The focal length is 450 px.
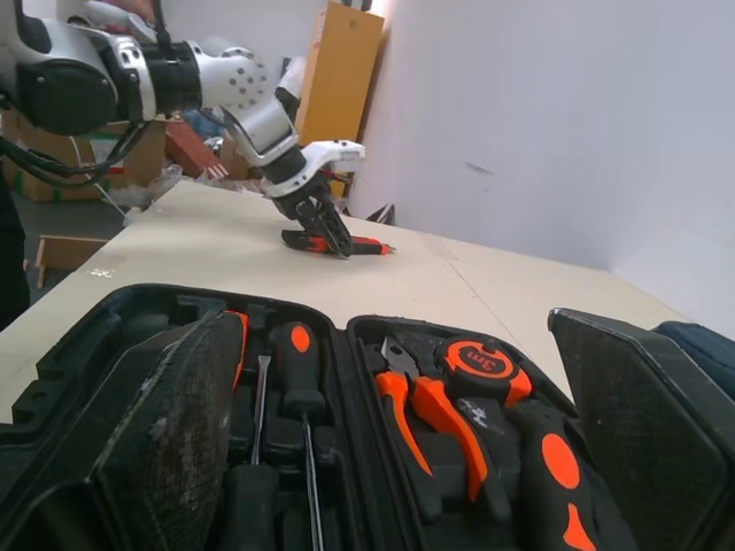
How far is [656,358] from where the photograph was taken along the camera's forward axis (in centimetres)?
6.8

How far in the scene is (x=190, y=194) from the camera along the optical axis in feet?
1.924

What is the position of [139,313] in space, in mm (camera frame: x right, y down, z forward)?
(-144, 23, 282)

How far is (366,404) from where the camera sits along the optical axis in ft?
0.773

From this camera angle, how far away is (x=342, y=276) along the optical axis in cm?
46.2

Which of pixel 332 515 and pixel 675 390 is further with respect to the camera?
pixel 332 515

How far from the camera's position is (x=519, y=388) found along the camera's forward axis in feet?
0.949

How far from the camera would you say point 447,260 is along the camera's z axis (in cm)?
62.6

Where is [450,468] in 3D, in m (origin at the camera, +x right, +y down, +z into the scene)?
(0.040, 0.092, 0.214)

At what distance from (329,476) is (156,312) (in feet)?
0.542

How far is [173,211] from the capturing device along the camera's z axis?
507 millimetres

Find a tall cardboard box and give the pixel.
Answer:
[346, 46]

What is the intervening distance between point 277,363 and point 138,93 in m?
0.257

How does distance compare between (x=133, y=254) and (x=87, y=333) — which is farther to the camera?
(x=133, y=254)

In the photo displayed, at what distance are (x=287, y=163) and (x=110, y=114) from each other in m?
0.162

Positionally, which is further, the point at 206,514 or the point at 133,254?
the point at 133,254

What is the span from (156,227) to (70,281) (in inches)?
5.07

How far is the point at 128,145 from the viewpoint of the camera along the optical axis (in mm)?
430
